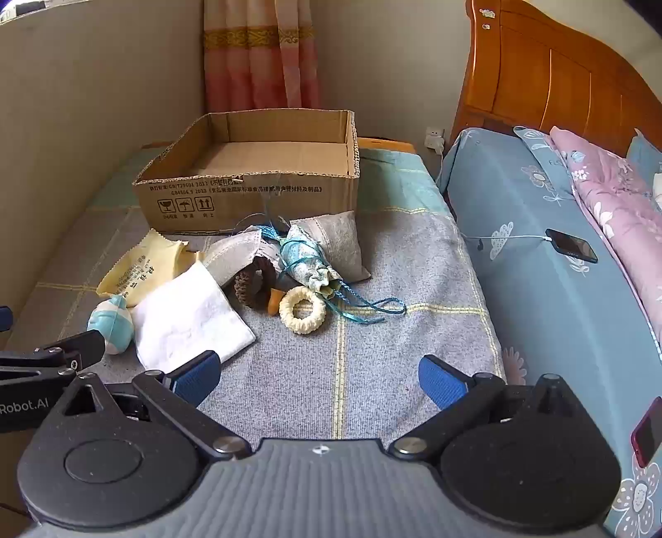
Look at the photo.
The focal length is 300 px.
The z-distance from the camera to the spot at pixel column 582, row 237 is 22.5 inches.
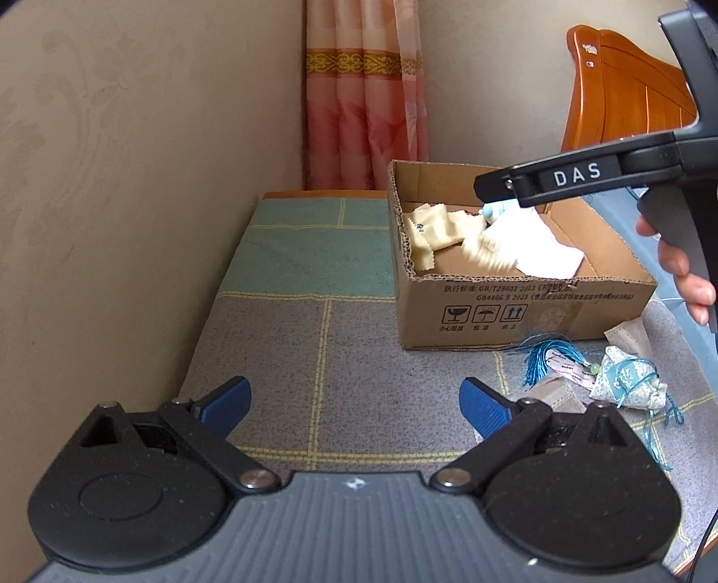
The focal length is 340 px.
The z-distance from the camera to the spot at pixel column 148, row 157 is 7.8 inches.
